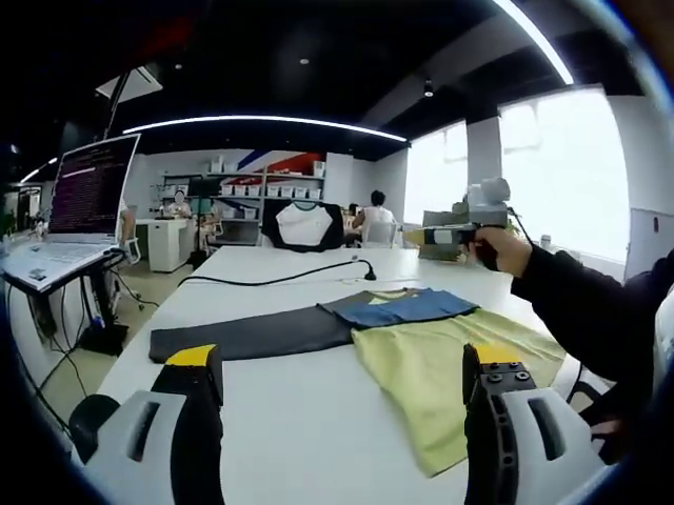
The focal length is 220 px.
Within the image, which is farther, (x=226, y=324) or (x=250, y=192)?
(x=250, y=192)

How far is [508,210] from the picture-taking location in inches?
10.59

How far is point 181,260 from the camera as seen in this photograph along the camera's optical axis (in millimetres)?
2992

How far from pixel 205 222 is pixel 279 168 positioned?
7.397ft

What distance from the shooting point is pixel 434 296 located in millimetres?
522

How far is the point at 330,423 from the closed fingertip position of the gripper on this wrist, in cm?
12.1

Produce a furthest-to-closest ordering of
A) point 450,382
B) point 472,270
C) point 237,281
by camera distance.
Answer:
point 472,270 > point 237,281 > point 450,382

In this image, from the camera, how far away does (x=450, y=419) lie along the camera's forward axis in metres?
0.155

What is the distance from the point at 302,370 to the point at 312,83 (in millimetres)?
3526

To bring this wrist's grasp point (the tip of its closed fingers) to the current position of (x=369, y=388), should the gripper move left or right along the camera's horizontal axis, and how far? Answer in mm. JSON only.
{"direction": "right", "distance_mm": 30}

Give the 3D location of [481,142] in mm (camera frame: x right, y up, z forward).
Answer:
(1931, 1514, 2412)

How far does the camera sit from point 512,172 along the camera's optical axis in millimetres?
2059

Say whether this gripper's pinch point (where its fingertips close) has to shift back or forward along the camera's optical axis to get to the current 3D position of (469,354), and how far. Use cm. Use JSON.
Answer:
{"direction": "back", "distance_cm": 3.0}

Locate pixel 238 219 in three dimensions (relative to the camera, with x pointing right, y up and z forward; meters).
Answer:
(-2.487, 0.716, 4.734)

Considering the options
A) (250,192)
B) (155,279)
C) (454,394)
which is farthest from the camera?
(250,192)

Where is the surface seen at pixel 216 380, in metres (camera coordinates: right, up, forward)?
(-0.062, -0.063, 0.080)

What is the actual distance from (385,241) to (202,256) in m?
2.822

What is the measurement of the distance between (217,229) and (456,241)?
4.789 meters

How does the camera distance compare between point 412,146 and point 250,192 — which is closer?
point 412,146

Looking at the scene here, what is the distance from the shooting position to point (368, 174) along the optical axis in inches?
220.19

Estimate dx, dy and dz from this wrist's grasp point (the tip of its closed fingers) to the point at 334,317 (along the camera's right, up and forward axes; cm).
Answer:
(-1.7, -7.4, 27.0)

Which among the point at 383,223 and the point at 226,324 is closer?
the point at 226,324

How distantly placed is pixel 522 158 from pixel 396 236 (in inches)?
83.31

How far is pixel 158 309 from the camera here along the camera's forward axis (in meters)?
0.302

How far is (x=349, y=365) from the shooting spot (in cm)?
26.1

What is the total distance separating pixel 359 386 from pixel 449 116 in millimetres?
3903

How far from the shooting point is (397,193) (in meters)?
4.737
